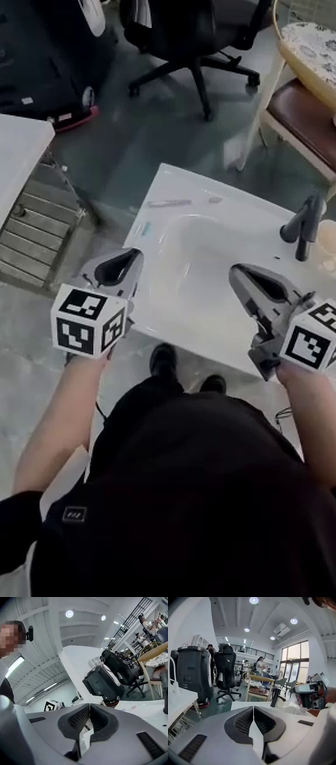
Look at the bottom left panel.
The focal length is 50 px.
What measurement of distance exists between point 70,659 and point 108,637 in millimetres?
6678

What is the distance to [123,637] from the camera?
2.895 meters

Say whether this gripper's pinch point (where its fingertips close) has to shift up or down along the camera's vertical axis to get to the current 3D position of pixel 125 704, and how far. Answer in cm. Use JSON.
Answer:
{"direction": "down", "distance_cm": 13.0}

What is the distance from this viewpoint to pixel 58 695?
4.225 m

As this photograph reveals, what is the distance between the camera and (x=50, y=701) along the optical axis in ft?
0.654

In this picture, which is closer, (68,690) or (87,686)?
(87,686)

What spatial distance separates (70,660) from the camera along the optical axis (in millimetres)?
2566

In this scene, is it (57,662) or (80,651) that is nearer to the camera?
(57,662)

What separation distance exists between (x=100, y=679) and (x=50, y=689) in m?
4.844

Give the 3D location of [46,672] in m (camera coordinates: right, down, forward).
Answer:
(-2.170, -0.471, 2.497)

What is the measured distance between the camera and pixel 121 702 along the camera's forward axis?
13.01 inches

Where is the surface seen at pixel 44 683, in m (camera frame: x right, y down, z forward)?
(-2.895, 0.175, 3.229)

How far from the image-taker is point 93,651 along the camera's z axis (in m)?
3.062

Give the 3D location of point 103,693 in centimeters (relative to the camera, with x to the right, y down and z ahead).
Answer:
(47.4, 30.7, 114.2)

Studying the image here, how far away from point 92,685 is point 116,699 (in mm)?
740

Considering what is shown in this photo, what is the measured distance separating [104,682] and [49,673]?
10.222 feet

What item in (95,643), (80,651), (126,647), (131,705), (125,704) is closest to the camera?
(131,705)

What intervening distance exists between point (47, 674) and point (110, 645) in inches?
289.37

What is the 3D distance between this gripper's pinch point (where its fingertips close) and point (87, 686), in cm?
146.9

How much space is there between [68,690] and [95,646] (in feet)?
23.716

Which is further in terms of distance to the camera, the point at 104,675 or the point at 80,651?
the point at 80,651

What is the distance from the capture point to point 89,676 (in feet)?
4.312

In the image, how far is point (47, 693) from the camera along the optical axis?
13.570ft

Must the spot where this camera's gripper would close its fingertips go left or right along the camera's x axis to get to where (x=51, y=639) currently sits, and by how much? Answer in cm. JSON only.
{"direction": "left", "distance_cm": 112.4}

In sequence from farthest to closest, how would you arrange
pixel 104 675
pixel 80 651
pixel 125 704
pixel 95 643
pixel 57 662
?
pixel 95 643 → pixel 80 651 → pixel 57 662 → pixel 104 675 → pixel 125 704

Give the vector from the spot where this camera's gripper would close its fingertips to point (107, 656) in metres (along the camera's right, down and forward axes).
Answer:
(0.405, -0.493, 0.669)

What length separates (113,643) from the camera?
4.441m
